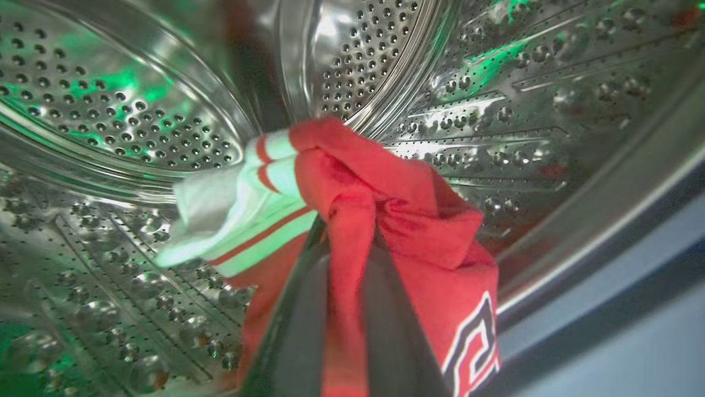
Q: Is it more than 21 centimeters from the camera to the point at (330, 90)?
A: yep
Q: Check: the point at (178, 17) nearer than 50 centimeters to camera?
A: yep
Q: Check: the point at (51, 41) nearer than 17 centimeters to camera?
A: nope
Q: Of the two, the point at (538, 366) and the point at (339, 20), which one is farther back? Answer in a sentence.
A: Looking at the point at (538, 366) and the point at (339, 20), the one further back is the point at (339, 20).
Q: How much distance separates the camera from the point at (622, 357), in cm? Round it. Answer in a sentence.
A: The scene depth at the point at (622, 357) is 12 centimeters.
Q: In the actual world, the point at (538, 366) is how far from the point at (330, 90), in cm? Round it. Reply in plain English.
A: Straight-line distance, the point at (538, 366) to the point at (330, 90): 35 centimeters.
